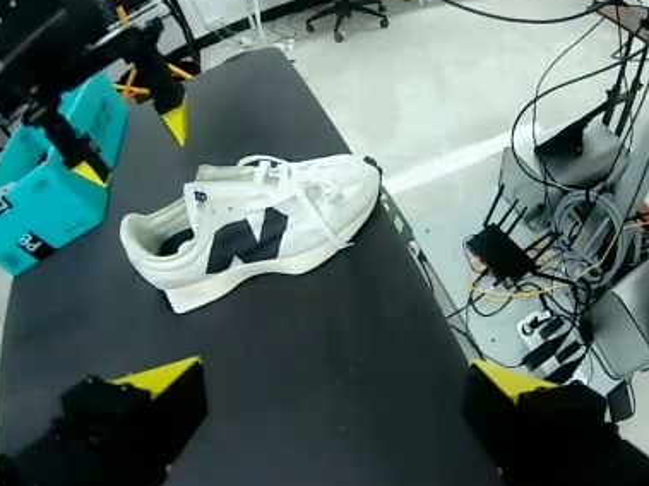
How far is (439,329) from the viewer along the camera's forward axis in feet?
1.051

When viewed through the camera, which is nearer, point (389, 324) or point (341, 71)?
point (389, 324)

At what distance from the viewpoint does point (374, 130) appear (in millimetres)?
1679

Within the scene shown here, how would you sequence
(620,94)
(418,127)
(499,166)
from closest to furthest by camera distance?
(620,94), (499,166), (418,127)

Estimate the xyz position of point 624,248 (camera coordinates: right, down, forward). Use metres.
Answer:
(0.811, 0.018, 0.729)

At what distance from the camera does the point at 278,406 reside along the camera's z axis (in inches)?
12.37

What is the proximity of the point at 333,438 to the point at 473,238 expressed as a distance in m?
0.911

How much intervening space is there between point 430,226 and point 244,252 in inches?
35.63

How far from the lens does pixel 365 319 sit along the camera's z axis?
344mm

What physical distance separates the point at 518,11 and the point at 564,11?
524 millimetres

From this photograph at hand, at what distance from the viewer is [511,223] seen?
1.046 meters

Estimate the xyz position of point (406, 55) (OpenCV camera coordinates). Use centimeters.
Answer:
(52.0, -119.3, 203.7)

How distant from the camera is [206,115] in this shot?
0.640 m

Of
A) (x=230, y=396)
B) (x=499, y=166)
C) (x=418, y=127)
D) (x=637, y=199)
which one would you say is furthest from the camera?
(x=418, y=127)

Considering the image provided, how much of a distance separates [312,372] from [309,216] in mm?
154

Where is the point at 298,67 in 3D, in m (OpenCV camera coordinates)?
(-0.175, -1.178, 2.222)

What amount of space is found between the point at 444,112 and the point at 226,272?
1610 mm

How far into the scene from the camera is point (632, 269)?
683mm

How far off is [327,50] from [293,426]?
2494 millimetres

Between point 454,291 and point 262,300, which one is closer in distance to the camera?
point 262,300

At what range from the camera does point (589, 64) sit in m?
1.706

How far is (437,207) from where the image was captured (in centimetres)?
131.0

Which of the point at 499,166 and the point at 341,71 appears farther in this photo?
the point at 341,71
